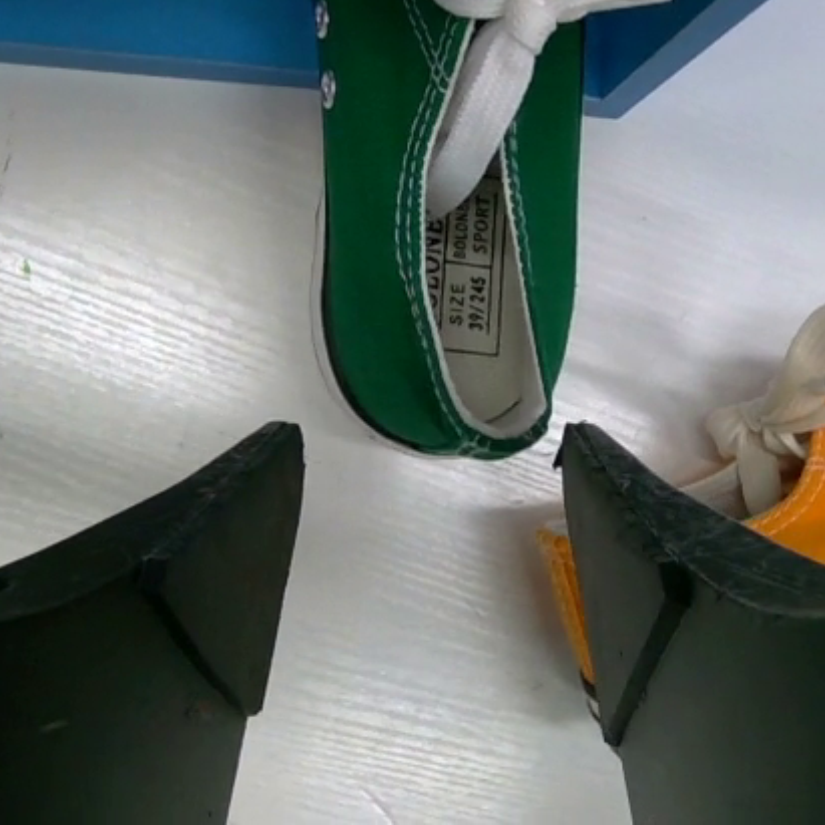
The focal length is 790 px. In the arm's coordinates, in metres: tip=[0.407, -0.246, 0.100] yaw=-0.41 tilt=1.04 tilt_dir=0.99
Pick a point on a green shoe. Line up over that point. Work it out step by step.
Green shoe: at (452, 81)
Spot straight below the gripper: (403, 441)
Offset right in the image ≈ 0.004 m
Offset up in the image ≈ 0.071 m
Image right, in the arm's axes = (cos(yaw), sin(yaw)) = (cos(-0.41), sin(-0.41)) = (0.917, -0.399)
Image up, in the arm's axes = (-sin(yaw), cos(yaw)) = (0.399, 0.917)
Move = offset right × image right + offset up × image up = 0.004 × (0.917, -0.399) + 0.071 × (0.399, 0.917) = (0.032, 0.064) m
Goal = tip + move = (0.407, -0.246) + (0.032, 0.064) = (0.439, -0.182) m
Distance to move = √(0.032² + 0.064²) = 0.072 m
Lined up before moving (within 0.02 m)? 0.072 ≥ 0.02, so no
